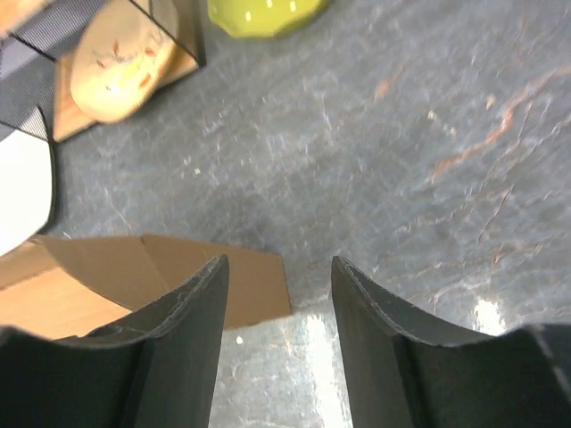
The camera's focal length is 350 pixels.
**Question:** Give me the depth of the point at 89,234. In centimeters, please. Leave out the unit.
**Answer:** 48.9

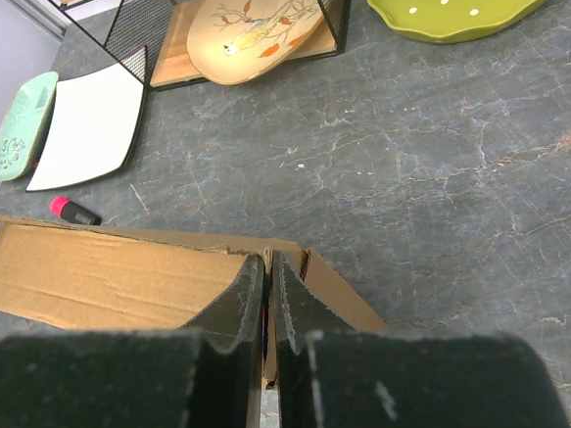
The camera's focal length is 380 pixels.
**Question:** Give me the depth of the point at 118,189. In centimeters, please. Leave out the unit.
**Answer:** 52.1

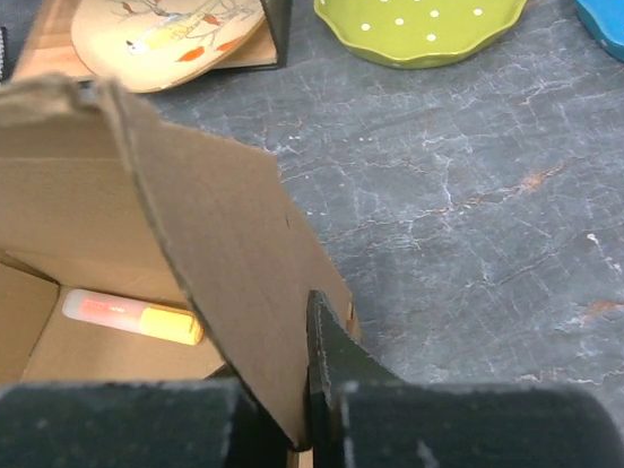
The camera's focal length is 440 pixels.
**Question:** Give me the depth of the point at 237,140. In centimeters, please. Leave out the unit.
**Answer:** 39.0

